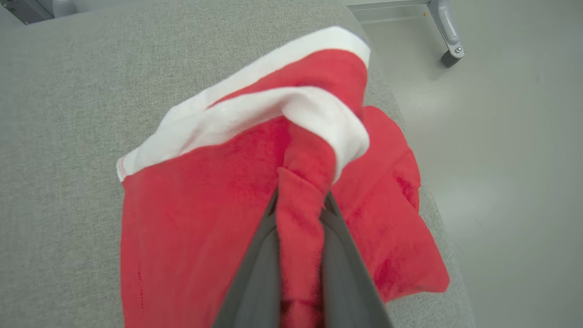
**Say how far point (x=92, y=249) is from the grey counter located at (x=60, y=110). I need it in inches.**
4.7

**Tell me the distance from the viewpoint to point (x=57, y=294). I need it in inches.**
6.2

**Compute the depth of point (x=62, y=175) in camera coordinates. I need it in inches.**
6.8

**the depth at the grey counter located at (x=60, y=110)? I need it in inches.**
7.3

**Quick one: depth of point (x=45, y=260)? I need it in inches.**
6.3

**Depth to point (x=55, y=152), please. I need it in inches.**
7.0

**Out of point (x=259, y=41) and point (x=92, y=249), which is closer in?**
point (x=92, y=249)

